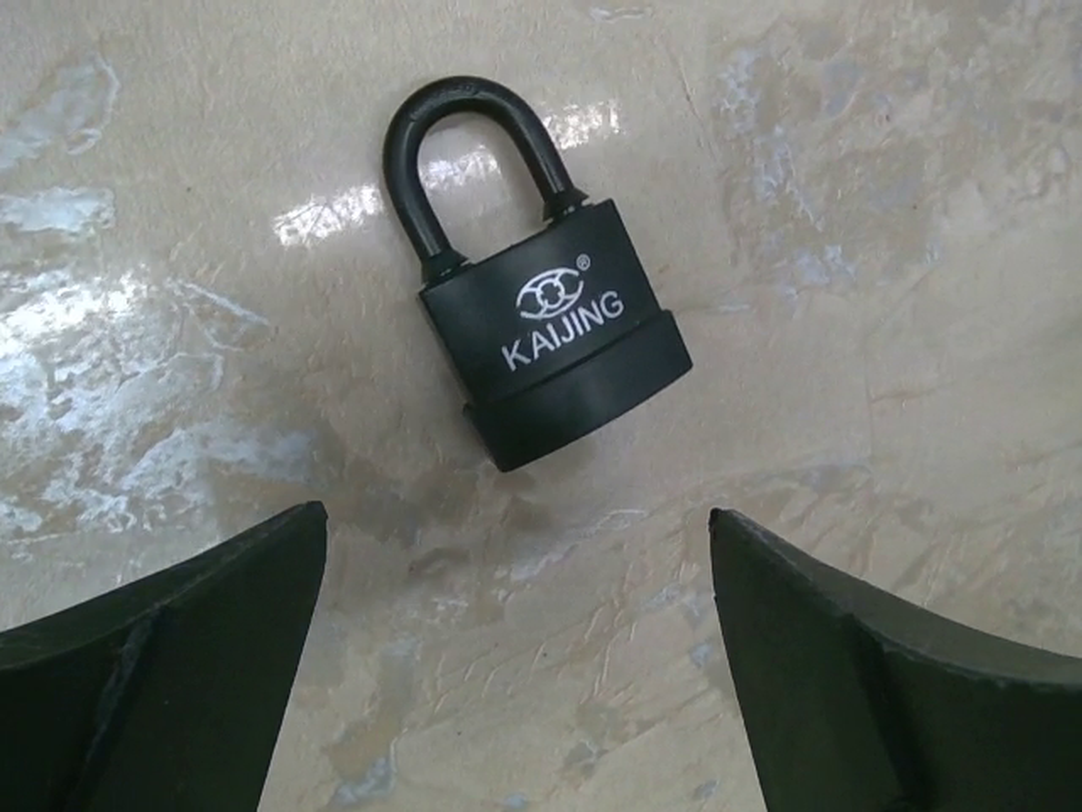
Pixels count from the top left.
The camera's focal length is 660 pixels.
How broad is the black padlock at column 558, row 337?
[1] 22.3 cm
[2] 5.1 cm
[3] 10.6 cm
[2]
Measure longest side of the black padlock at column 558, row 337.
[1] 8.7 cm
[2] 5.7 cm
[1]
